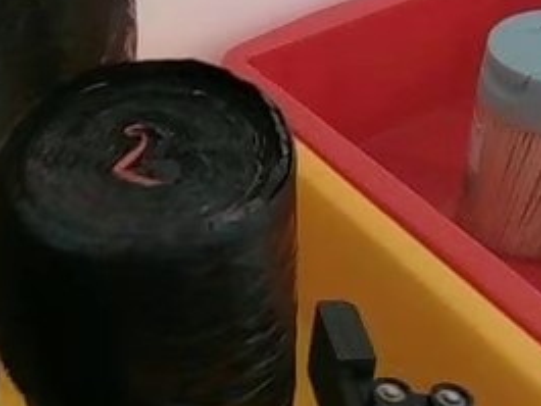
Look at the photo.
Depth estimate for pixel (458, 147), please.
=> 41.1 centimetres
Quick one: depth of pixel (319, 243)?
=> 28.6 centimetres
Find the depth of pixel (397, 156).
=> 39.9 centimetres
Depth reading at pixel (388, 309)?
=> 26.2 centimetres
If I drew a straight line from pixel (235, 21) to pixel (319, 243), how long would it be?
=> 13.0 centimetres
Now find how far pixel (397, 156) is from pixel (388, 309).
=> 15.0 centimetres
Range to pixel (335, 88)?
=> 38.5 centimetres
